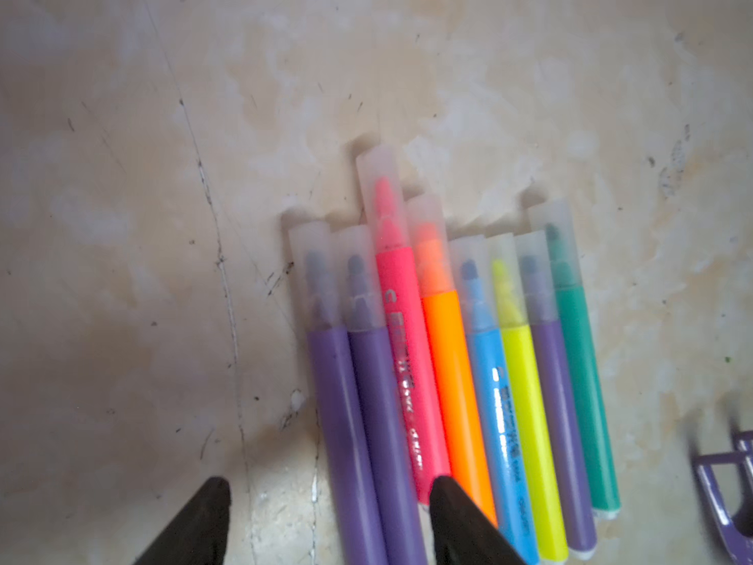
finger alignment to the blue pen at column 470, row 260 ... 0.057 meters right, 0.040 meters up.
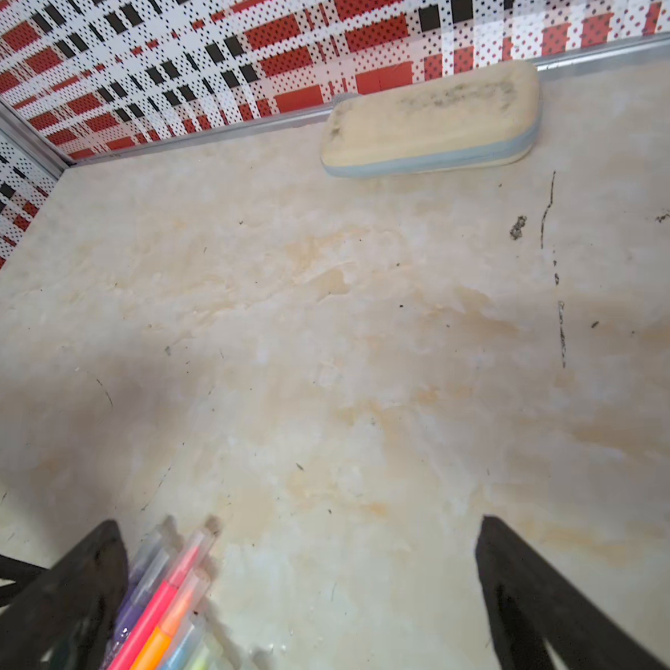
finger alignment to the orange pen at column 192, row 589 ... 0.072 meters left, 0.166 meters down.
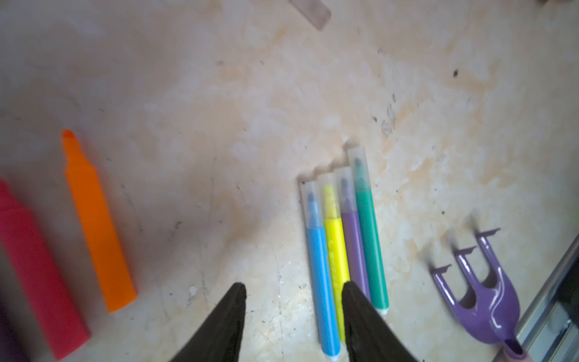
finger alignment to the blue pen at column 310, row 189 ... 0.015 meters right, 0.007 meters up.
